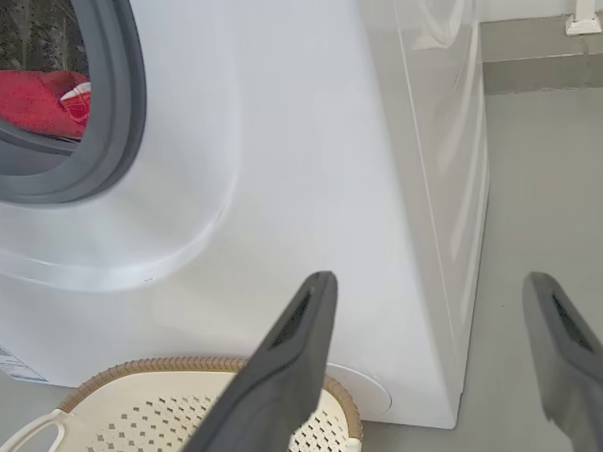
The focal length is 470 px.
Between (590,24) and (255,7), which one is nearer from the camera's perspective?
(255,7)

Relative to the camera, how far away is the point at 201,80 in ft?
0.94

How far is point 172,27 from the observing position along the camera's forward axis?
0.27m

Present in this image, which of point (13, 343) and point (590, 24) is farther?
point (590, 24)

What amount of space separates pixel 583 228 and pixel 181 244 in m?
0.55

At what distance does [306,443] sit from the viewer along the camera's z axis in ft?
1.57

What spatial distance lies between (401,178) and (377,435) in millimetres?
343

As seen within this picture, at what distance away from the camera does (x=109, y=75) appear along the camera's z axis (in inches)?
12.13

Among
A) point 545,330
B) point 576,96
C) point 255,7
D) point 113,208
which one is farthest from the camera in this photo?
point 576,96

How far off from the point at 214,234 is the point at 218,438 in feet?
0.93

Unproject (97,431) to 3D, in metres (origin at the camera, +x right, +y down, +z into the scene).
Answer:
(-0.193, 0.199, 0.495)

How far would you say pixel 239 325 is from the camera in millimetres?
423

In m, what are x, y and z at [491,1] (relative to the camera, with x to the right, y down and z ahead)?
(0.457, -0.555, 1.106)

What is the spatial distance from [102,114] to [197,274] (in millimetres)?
129

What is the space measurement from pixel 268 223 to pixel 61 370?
0.45 m

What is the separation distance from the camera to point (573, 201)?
67.2cm

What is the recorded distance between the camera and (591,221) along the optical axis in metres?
0.63

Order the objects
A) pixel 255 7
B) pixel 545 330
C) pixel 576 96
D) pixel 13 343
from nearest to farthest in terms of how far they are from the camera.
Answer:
pixel 545 330, pixel 255 7, pixel 13 343, pixel 576 96

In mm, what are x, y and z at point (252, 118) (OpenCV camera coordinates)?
(-25, -58, 269)

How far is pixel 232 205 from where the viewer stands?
32.1cm

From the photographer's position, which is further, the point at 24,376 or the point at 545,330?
the point at 24,376

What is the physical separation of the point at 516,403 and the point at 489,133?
59.0 centimetres

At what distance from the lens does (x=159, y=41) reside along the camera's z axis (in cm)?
28.4
